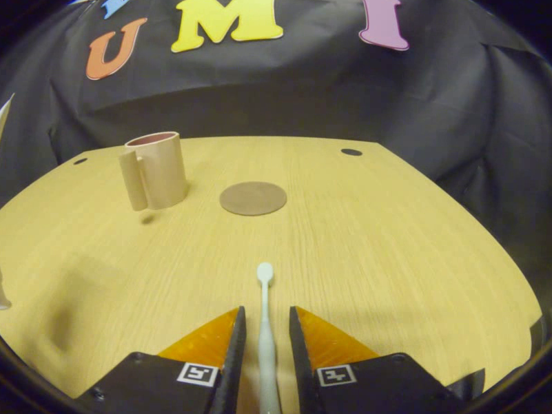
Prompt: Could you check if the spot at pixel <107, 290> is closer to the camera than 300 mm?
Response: Yes

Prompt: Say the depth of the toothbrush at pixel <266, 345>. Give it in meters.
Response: Maybe 0.119 m.

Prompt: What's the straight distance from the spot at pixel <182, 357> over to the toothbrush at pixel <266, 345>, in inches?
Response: About 2.6 in, straight-line.

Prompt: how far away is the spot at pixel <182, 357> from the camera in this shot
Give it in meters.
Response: I'd estimate 0.072 m.

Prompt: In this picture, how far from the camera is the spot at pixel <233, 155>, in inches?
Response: Maybe 18.7 in.

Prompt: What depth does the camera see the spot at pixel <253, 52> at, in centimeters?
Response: About 48.5 cm.

